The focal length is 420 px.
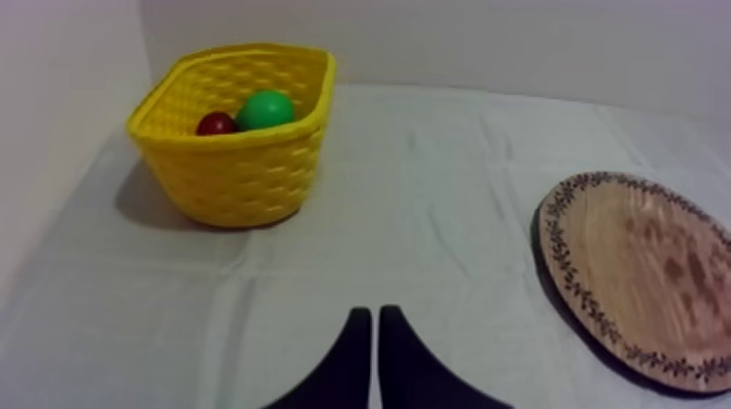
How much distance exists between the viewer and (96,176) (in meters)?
0.43

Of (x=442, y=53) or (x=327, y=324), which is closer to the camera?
(x=327, y=324)

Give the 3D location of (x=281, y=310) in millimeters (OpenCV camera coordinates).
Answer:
(-64, 78, 310)

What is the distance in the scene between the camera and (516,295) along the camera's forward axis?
32.8 centimetres

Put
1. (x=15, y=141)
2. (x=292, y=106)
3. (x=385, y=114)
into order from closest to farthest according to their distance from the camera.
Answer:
(x=15, y=141), (x=292, y=106), (x=385, y=114)

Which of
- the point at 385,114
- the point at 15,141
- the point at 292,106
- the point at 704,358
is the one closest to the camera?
the point at 704,358

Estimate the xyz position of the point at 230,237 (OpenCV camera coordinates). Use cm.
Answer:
(-12.2, 2.6, 36.6)

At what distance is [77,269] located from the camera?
322 millimetres

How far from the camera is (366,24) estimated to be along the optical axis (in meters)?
0.58

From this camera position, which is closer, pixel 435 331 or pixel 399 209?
pixel 435 331

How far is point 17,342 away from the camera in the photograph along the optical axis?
0.835 ft

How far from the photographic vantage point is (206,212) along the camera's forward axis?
348 millimetres

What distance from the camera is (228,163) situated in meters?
0.31

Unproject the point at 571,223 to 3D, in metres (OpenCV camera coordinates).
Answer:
(0.207, 0.015, 0.386)

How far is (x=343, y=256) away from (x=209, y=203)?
0.12 meters

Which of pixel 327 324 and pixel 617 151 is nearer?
pixel 327 324

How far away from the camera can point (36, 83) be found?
327 millimetres

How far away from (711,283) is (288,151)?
0.44m

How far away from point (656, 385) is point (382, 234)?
27.4cm

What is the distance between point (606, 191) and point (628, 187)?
40mm

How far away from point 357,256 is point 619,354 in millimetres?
234

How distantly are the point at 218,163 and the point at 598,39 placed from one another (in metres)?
0.60

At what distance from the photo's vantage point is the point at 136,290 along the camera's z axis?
0.31m
